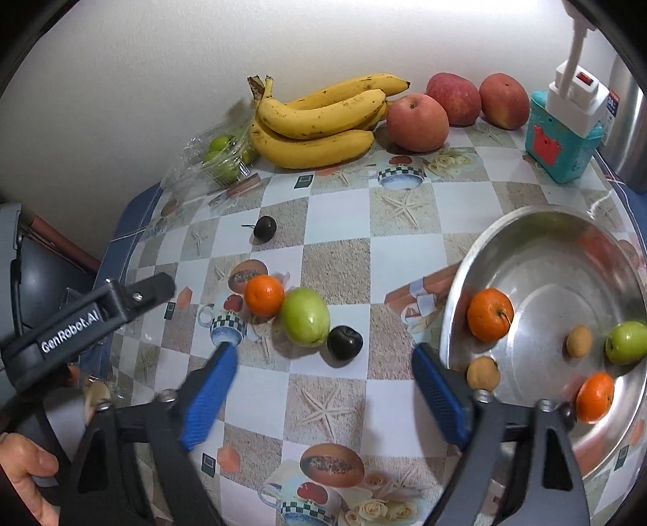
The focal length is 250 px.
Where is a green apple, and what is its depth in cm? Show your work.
Location: (304, 309)
Opposite edges: (297, 288), (314, 346)
Size in the image = √((314 − 297)² + (346 − 288)²) = 60 px
Physical size ≈ 4.6 cm
Distance = focal length × physical size / size in the image = 250 × 4.6 / 60 = 19.2 cm
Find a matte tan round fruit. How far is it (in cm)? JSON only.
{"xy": [484, 375], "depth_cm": 12.7}
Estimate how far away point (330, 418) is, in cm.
17.1
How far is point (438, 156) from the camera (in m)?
0.229
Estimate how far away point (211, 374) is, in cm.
8.5
